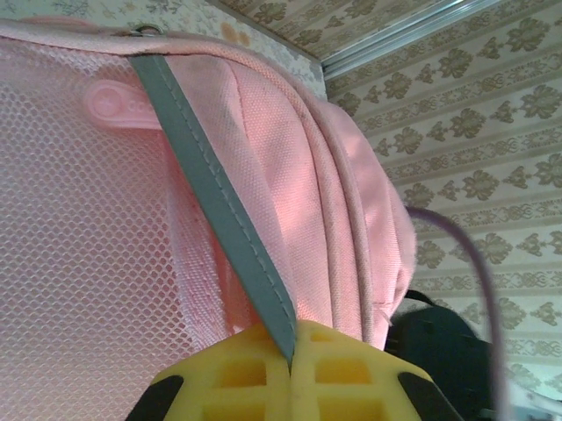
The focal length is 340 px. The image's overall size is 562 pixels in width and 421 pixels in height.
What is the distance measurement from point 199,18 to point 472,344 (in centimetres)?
59.4

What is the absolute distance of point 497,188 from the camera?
0.73 m

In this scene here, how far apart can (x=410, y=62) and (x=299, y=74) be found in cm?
27.7

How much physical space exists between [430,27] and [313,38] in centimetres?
27.0

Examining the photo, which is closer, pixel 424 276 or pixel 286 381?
pixel 286 381

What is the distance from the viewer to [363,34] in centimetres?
83.8

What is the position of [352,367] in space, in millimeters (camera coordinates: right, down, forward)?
(14, 33, 71)

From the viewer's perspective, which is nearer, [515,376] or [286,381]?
[286,381]

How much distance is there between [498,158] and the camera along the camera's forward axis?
0.73 m

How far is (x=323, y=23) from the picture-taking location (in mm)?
764

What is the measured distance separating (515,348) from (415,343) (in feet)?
2.39

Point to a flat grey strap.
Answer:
(216, 202)

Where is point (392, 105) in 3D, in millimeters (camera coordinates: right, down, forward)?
(274, -265, 857)

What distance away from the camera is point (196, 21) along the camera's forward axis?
1.811ft

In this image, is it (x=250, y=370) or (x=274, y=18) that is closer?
(x=250, y=370)

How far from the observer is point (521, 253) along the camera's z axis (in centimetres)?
71.0

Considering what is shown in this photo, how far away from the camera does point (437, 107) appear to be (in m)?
0.79

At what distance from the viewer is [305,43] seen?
2.736 feet
